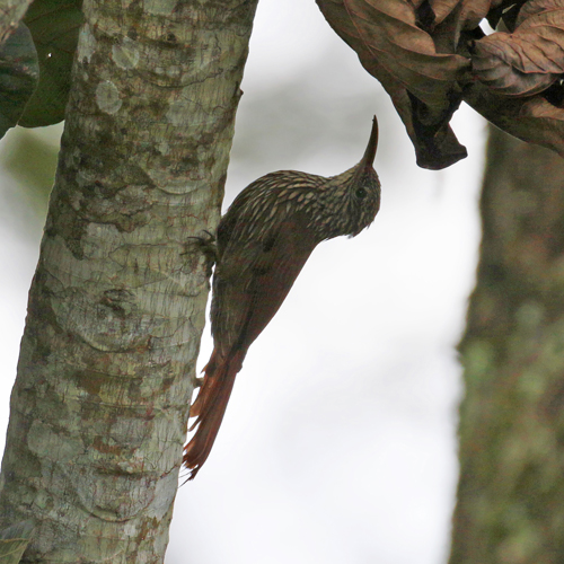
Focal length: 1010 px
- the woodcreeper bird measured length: 205 millimetres
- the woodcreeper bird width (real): 47 millimetres
